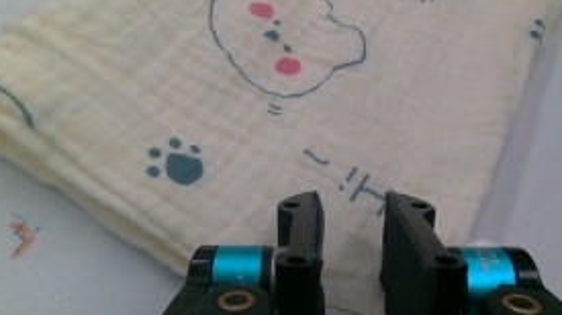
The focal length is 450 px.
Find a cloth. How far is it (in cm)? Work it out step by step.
Pixel: (195, 93)
Edge pixels: (49, 1), (489, 183)
Apparent span = sqrt((489 - 49)^2 + (183 - 1)^2) = 476 px
Real span: about 14.2 cm
Depth = focal length * real span / apparent span = 450 * 14.2 / 476 = 13.4 cm
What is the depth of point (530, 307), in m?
0.07
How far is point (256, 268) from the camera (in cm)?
8.2
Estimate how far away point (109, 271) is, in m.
0.11
